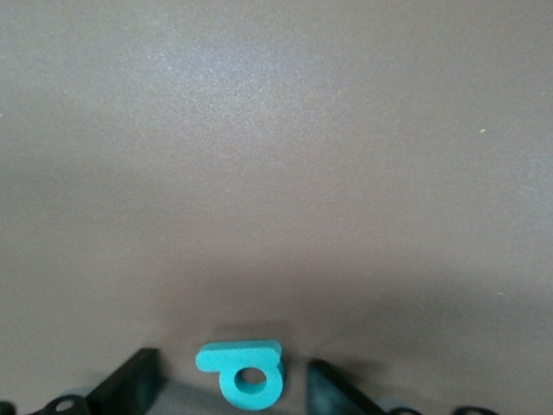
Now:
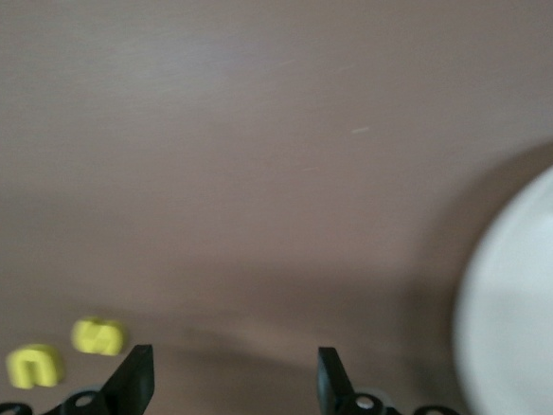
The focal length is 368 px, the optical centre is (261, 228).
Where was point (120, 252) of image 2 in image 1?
[203, 384]
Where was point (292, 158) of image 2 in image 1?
[481, 275]
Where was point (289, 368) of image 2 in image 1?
out of view
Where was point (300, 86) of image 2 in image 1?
[508, 167]
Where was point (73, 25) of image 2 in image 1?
[167, 55]
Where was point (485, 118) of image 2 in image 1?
out of view
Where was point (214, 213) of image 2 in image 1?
[350, 345]
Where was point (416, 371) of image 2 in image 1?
out of view
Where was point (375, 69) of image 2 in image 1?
out of view
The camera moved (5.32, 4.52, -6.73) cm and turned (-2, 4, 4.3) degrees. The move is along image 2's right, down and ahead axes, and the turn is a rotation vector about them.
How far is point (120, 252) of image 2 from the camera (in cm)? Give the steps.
Same point in image 1: (203, 384)
Lens distortion: small
With the camera's turn undone = (203, 384) rotated by (2, -4, -4.3) degrees = (189, 376)
Parallax in y = 376 - 252 = 124 px
Pixels from centre = 376 - 228 = 148 px
Depth = (focal length * move down - pixels from centre * move ahead) / parallax = (368 * 4.52 - 148 * (-6.73)) / 124 = (1663.36 - (-996.04)) / 124 = 2659.4 / 124 = 21.4 cm
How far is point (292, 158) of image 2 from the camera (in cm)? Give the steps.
Same point in image 1: (481, 275)
Lens distortion: small
With the camera's turn undone = (481, 275) rotated by (2, -4, -4.3) degrees = (449, 245)
Parallax in x = 449 - 292 = 157 px
Pixels from centre = 449 - 261 = 188 px
Depth = (focal length * move right - pixels from centre * move ahead) / parallax = (368 * 5.32 - 188 * (-6.73)) / 157 = (1957.76 - (-1265.24)) / 157 = 3223 / 157 = 20.5 cm
